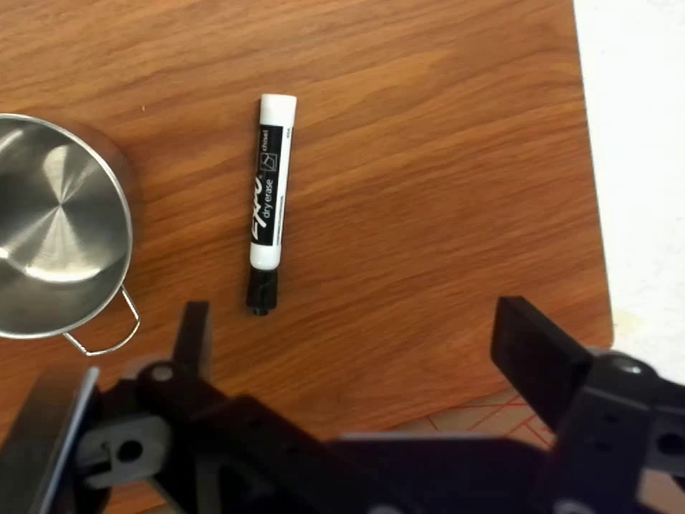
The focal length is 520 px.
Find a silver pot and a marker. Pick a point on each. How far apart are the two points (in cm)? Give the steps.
Silver pot: pixel (15, 228), depth ~ 28.5 cm
Marker: pixel (271, 193), depth ~ 28.0 cm
Offset in the image plane ~ 14.0 cm
Depth offset = 28.5 - 28.0 = 0.5 cm
Straight-line distance = sqrt(offset in the image plane**2 + depth offset**2) = sqrt(14.0**2 + 0.5**2) = 14.0 cm
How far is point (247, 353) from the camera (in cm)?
31.8
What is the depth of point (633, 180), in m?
0.316
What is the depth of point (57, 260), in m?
0.291
